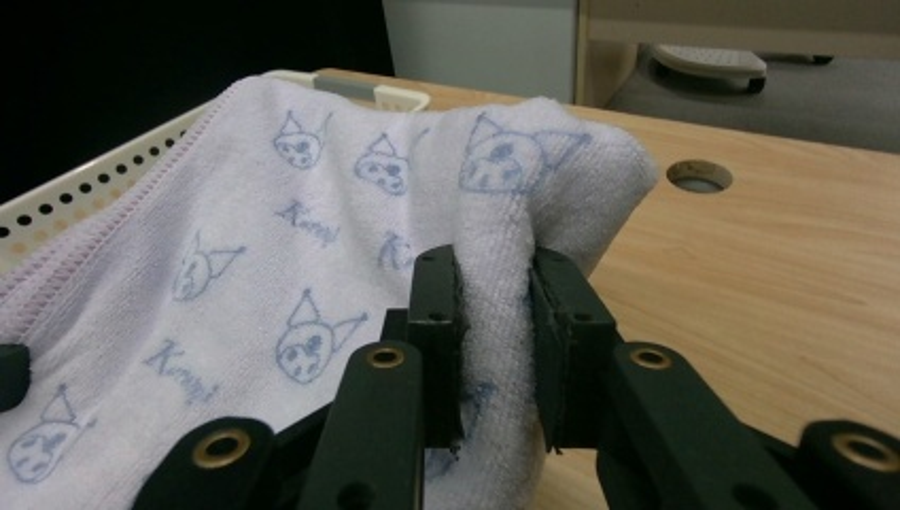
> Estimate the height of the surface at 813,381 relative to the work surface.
0.0 inches
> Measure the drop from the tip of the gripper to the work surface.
6.0 inches
